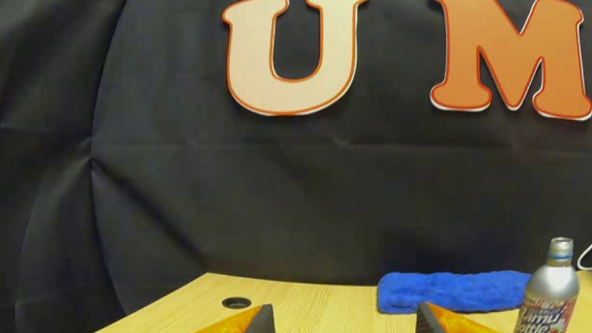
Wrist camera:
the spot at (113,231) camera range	25.0 inches.
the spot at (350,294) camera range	22.3 inches.
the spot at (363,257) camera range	23.3 inches.
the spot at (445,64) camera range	19.2 inches.
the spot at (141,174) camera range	25.2 inches.
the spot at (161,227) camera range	26.0 inches.
